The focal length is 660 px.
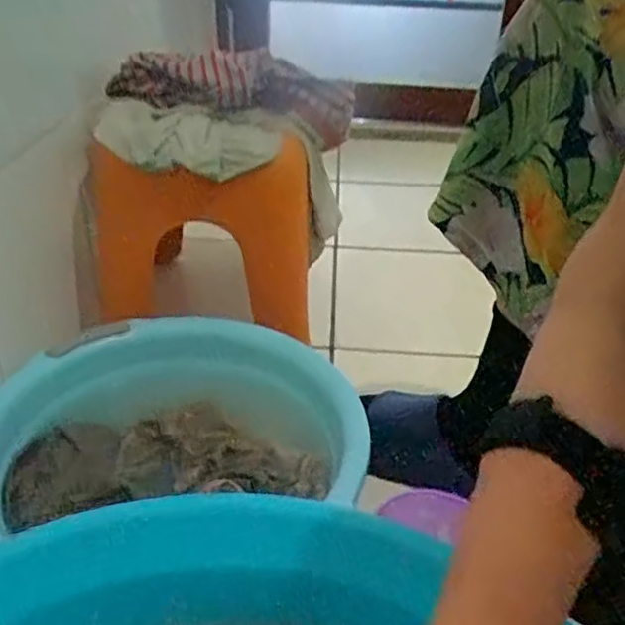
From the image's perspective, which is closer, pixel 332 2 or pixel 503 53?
pixel 503 53

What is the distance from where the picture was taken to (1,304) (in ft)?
3.451

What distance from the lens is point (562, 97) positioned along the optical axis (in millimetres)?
455

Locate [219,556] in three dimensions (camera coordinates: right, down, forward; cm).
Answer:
(-5.8, 15.2, 41.2)

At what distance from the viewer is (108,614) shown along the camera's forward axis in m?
0.394

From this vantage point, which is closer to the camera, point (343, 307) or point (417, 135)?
point (343, 307)

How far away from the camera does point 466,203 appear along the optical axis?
1.768 ft

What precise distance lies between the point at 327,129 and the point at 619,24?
348 mm

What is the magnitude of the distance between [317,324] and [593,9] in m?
0.521

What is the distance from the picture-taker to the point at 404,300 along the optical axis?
1059mm

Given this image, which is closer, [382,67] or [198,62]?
[198,62]

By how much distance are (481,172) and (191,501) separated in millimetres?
330

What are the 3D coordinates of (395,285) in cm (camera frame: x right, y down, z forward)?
(13.2, -4.4, 105.5)

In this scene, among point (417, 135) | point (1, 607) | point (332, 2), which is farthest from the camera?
point (417, 135)

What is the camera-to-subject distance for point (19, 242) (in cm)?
93.7

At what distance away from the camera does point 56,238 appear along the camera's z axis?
954mm

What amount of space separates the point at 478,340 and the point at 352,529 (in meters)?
0.714

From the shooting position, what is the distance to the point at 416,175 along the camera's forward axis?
1.564m

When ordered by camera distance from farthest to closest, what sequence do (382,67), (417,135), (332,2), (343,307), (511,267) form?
(417,135), (382,67), (332,2), (343,307), (511,267)

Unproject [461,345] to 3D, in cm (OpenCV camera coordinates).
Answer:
(24.4, 5.4, 108.1)

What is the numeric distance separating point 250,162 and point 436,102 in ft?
3.179

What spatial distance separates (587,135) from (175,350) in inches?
16.56

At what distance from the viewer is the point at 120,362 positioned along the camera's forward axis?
2.133ft
